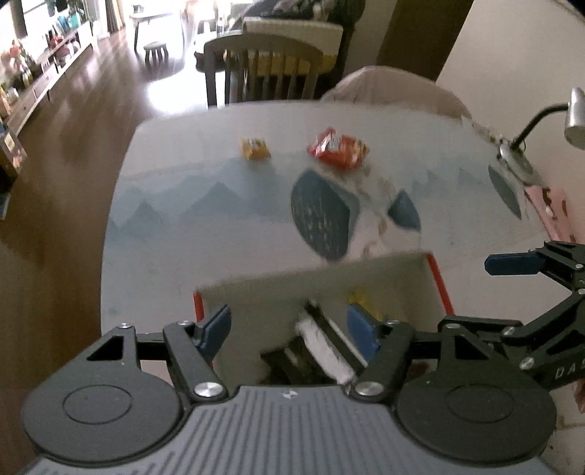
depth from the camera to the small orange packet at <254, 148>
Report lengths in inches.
approximately 18.7 inches
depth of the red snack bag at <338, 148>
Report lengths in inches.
approximately 19.6 inches
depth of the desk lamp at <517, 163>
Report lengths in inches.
approximately 25.5 inches
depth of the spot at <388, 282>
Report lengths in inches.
approximately 15.1 inches
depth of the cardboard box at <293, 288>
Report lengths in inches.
approximately 12.2 inches
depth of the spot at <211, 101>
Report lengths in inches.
approximately 39.5 inches
